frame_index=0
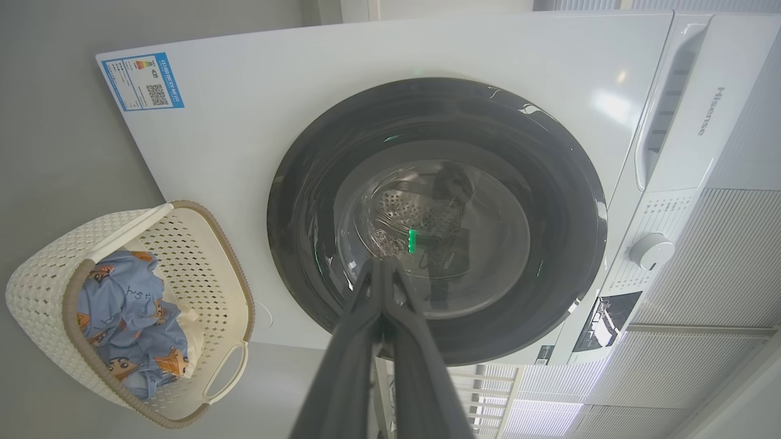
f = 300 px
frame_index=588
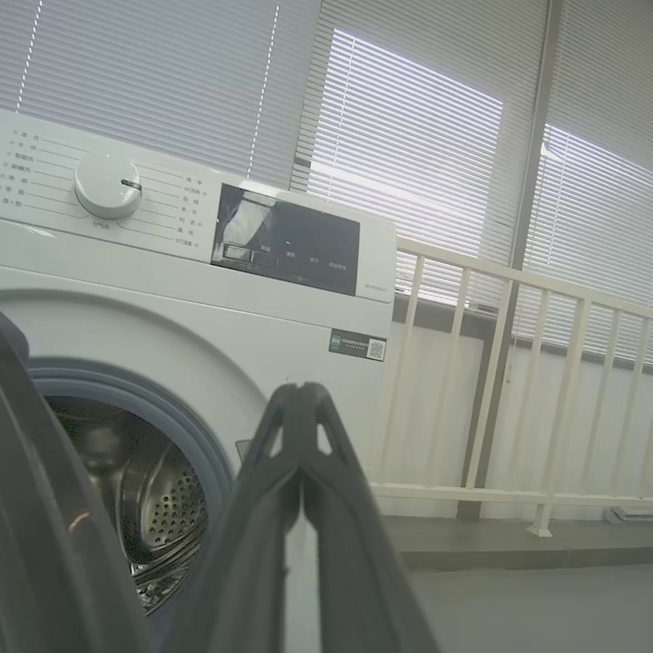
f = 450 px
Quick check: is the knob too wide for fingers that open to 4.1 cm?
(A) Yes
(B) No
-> A
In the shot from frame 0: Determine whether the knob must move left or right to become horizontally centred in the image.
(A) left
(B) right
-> A
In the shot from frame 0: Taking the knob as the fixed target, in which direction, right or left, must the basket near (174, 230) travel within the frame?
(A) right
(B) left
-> A
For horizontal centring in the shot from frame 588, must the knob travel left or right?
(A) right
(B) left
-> A
